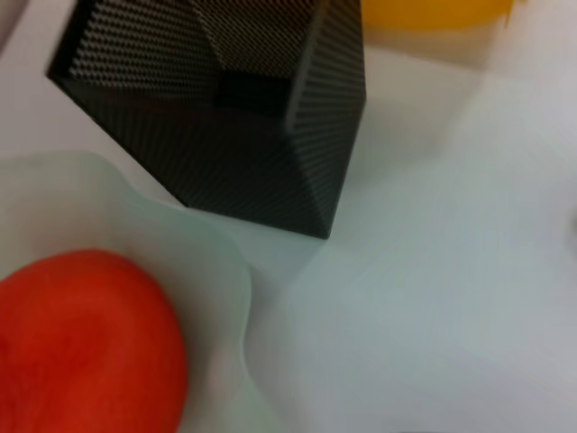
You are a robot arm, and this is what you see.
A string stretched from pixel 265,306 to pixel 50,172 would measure 4.1 inches.
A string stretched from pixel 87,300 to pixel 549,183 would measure 7.5 inches.
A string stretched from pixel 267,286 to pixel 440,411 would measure 3.4 inches.
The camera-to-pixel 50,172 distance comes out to 8.8 inches.
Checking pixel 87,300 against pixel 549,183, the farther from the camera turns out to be pixel 549,183.
